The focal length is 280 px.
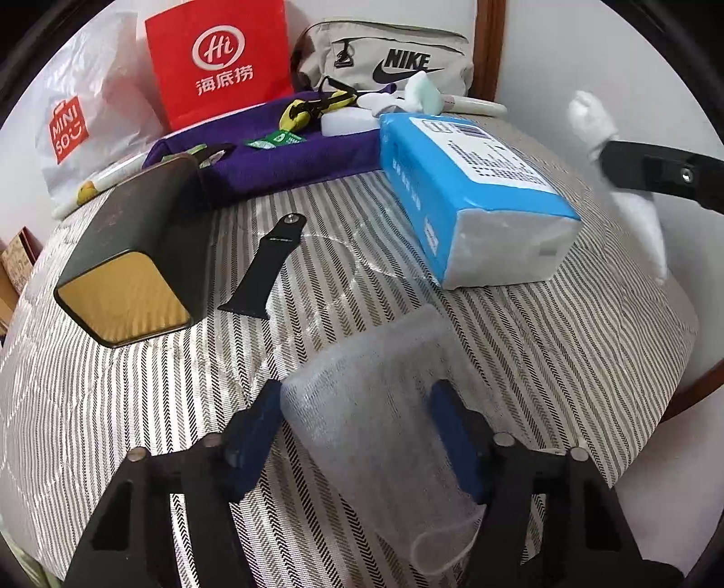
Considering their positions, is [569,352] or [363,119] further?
[363,119]

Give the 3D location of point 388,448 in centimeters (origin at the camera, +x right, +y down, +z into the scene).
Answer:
(1.3, 5.6, 10.7)

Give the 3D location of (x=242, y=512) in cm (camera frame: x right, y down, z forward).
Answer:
(-4.9, 8.4, 8.9)

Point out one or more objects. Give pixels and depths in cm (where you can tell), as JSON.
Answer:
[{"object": "black strap", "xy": [267, 267], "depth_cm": 16.3}, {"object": "white shopping bag", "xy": [82, 113]}, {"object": "translucent white foam wrap", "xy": [376, 430], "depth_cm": 11.2}, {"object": "beige bag", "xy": [389, 54]}, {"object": "blue tissue pack", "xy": [462, 181], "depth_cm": 11.6}, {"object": "purple towel", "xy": [290, 163], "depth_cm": 19.7}]

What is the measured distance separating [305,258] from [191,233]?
0.08 meters

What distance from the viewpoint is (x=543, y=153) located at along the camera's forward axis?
0.33 meters

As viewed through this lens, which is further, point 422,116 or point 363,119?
point 363,119

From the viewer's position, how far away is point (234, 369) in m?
0.13

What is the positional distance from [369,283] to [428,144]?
0.312 ft

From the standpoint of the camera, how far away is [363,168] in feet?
0.75

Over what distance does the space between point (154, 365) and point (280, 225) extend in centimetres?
12.6

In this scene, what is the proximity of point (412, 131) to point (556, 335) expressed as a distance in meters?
0.16

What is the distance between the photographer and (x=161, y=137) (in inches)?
12.55

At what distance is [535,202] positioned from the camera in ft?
0.36

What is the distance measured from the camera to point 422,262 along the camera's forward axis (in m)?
0.17

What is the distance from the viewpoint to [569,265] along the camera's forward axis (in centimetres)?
17.0

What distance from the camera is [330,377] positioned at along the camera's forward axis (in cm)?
12.5

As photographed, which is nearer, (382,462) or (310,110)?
(382,462)
